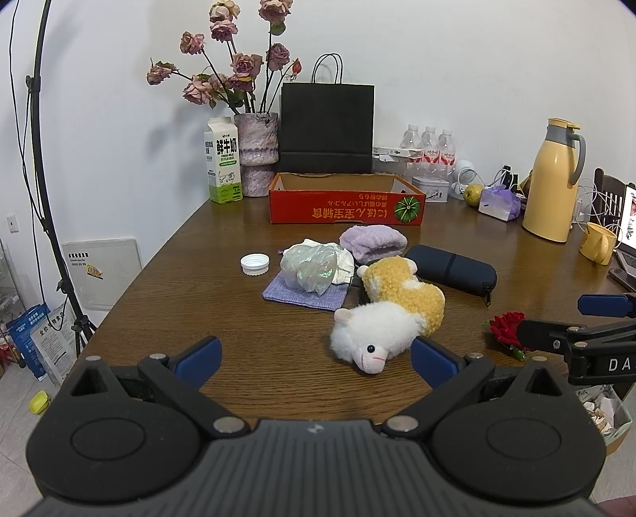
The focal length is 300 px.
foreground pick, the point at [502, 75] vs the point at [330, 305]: The point at [330, 305].
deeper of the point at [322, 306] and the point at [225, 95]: The point at [225, 95].
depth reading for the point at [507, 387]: 7.8cm.
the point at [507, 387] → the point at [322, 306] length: 26.7cm.
